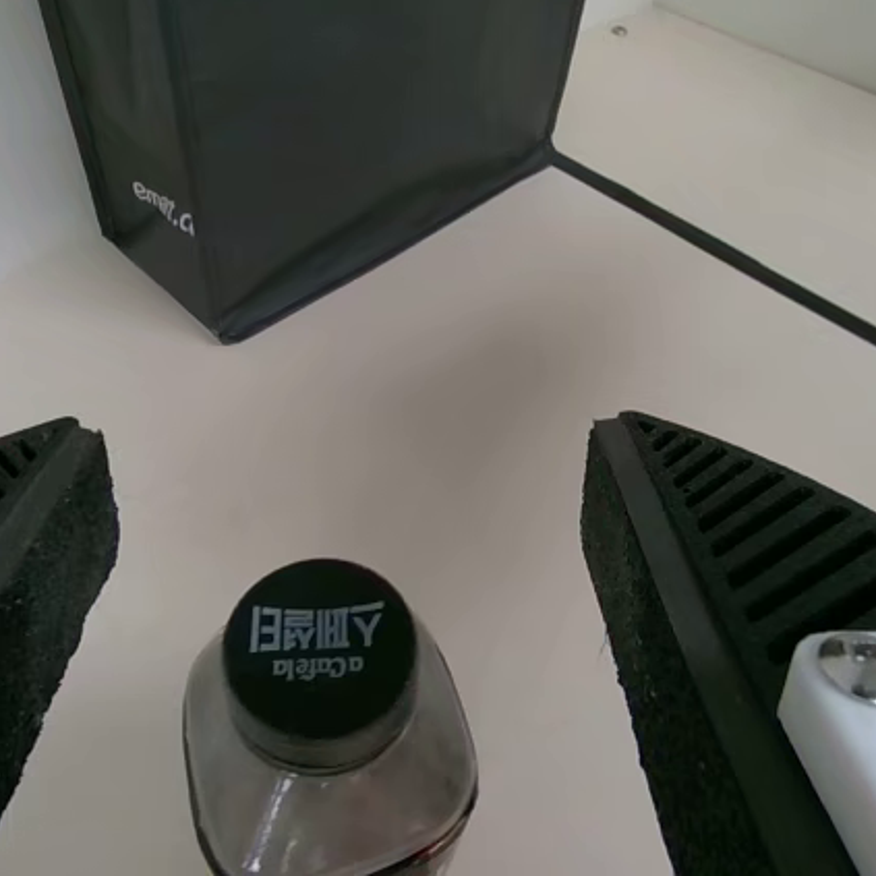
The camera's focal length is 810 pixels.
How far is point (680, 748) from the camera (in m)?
0.079
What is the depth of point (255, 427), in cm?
40.7
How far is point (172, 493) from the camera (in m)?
0.378
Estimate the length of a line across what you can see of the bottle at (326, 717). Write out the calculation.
Real size ≈ 6.5 cm
Endpoints: (185, 717), (464, 717)
Size in the image = 464 - 185 = 279 px
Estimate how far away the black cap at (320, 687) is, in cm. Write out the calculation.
Real size ≈ 3.9 cm
Endpoints: (320, 560), (320, 767)
Size in the image = 767 - 560 = 207 px
Distance = focal length * real size / size in the image = 810 * 3.9 / 207 = 15.3 cm
